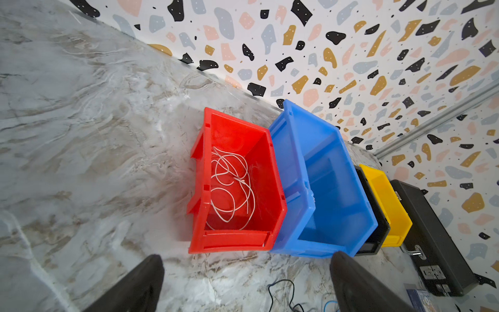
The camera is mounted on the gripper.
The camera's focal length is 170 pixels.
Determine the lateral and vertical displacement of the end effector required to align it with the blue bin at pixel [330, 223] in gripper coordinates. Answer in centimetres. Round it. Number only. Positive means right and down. [16, 16]
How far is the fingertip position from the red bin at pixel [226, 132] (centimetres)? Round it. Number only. 22
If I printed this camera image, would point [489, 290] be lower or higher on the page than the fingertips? lower
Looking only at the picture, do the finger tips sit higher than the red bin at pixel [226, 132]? no
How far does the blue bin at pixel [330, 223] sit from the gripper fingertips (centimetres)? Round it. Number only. 30
